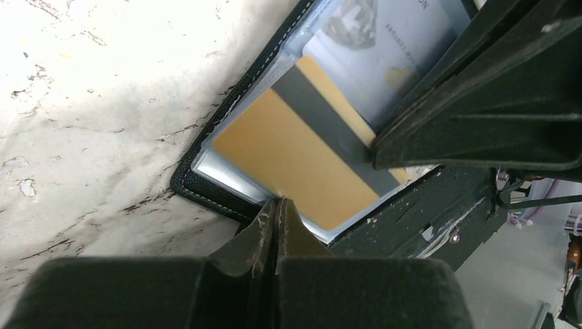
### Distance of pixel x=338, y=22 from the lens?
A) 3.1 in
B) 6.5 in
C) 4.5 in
C

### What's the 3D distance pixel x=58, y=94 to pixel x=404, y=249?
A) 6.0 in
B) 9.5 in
B

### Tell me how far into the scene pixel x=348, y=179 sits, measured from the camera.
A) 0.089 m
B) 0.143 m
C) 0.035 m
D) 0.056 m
B

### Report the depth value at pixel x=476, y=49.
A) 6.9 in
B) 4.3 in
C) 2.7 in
B

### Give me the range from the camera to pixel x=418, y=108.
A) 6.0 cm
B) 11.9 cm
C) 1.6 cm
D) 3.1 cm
B

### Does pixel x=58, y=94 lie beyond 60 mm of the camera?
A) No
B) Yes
B

